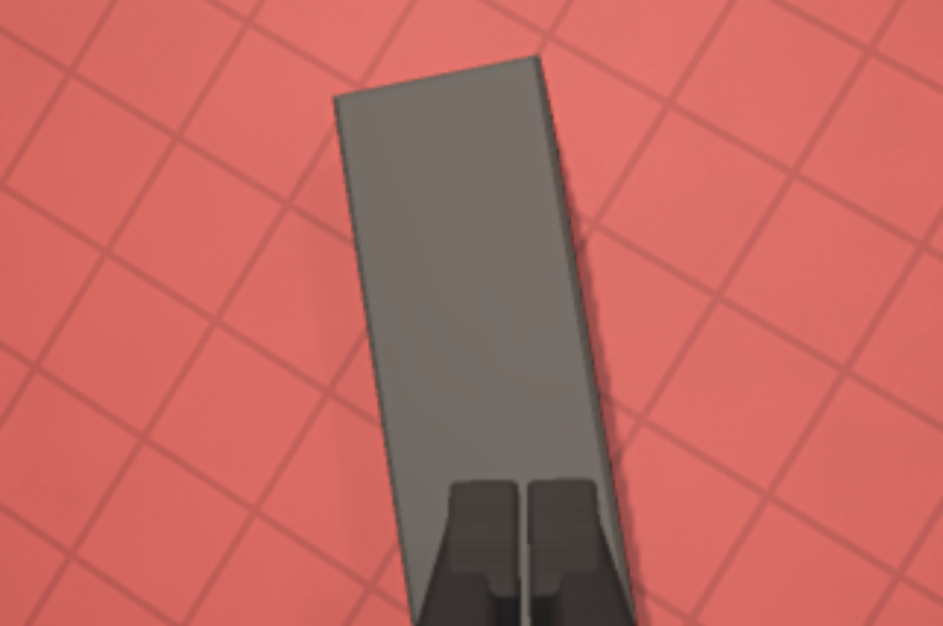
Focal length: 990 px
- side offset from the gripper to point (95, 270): left: 9.1 cm
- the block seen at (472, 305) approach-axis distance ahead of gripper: 5.3 cm
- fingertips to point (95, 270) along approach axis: 9.4 cm
